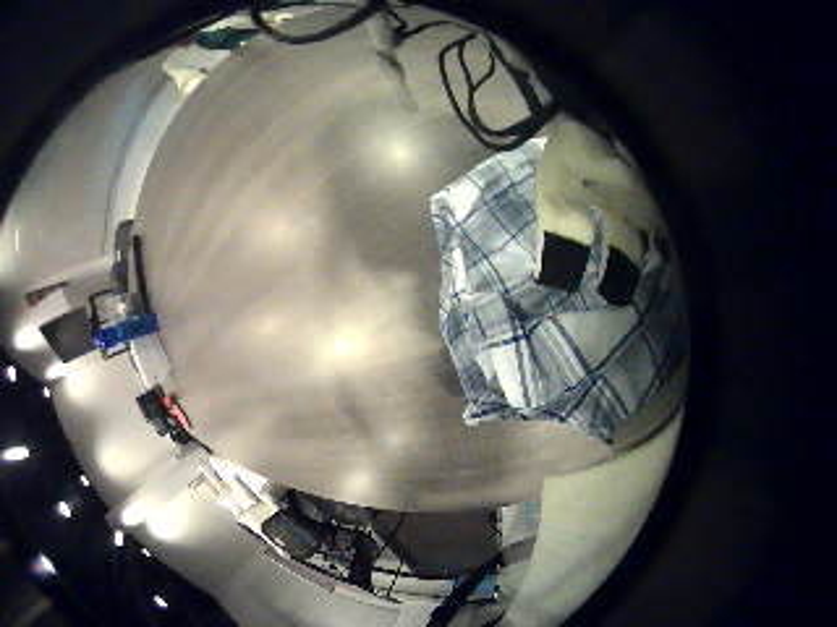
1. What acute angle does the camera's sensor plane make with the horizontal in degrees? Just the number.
11
